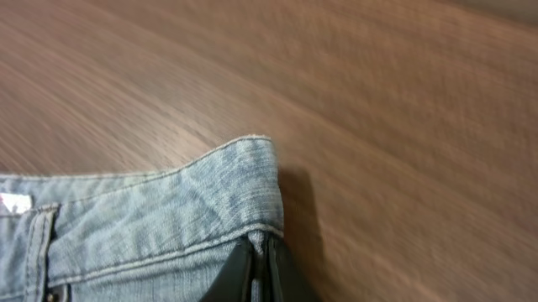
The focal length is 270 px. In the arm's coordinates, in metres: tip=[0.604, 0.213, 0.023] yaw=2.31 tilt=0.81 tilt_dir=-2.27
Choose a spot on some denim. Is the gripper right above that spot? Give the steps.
Denim: pixel (123, 237)
Where the gripper would land: (275, 251)
Gap right in the image ~ -0.076 m
Gap up in the image ~ 0.006 m
Image right, in the arm's axes = (cos(yaw), sin(yaw)) = (cos(2.31), sin(2.31)) = (-0.674, 0.739)
Image up, in the arm's axes = (-sin(yaw), cos(yaw)) = (-0.739, -0.674)
Move = gap right * image right + gap up * image up = -0.076 * (-0.674, 0.739) + 0.006 * (-0.739, -0.674) = (0.047, -0.060) m
Goal = tip + move = (0.604, 0.213) + (0.047, -0.060) = (0.651, 0.153) m
Distance to move = sqrt(0.047**2 + (-0.060)**2) = 0.076 m
Lined up (within 0.02 m)? 0.076 >= 0.02, so no
